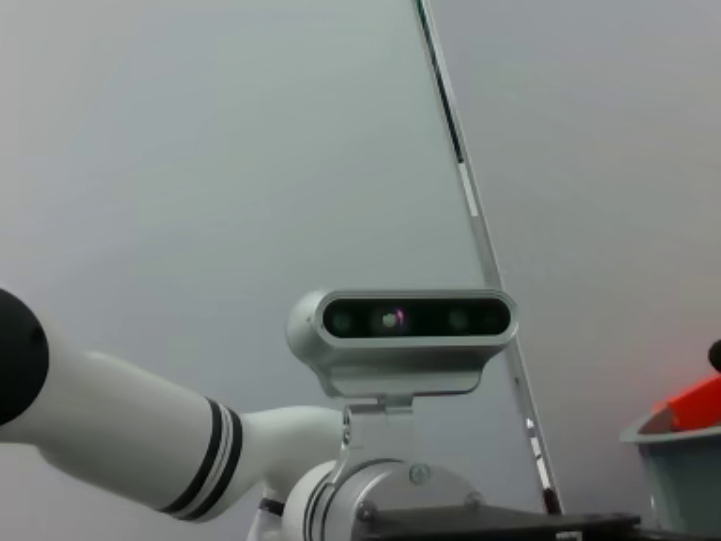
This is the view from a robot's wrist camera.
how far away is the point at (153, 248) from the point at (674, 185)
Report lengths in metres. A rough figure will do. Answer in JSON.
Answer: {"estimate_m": 0.34}
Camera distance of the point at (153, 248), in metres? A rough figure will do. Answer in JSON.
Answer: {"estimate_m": 0.75}
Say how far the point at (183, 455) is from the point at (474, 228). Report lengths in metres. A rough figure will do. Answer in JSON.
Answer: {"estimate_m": 0.28}
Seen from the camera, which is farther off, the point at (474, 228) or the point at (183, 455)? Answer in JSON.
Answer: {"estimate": "point at (474, 228)"}
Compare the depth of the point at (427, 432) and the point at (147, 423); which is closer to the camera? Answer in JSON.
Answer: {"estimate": "point at (147, 423)"}
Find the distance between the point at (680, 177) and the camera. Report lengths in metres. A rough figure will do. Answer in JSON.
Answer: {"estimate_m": 0.70}
